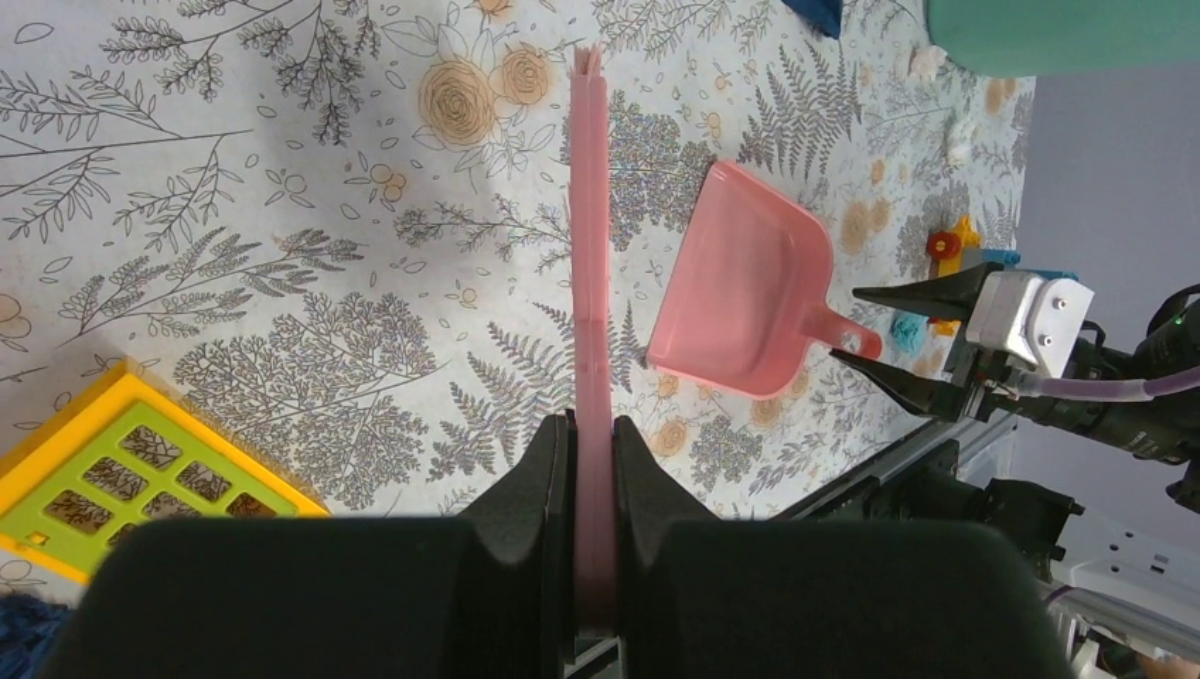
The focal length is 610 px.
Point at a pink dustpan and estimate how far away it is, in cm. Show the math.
Position in the image: (743, 317)
Opposite edges: (749, 395), (809, 213)
Size in the image = √((809 - 749)² + (395 - 213)²) = 192 px
True size ≈ 14.7 cm
Depth = focal length · true size / size in the image = 610 · 14.7 / 192 = 46.7 cm
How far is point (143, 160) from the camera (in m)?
0.22
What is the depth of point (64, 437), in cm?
19.9
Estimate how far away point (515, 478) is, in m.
0.10
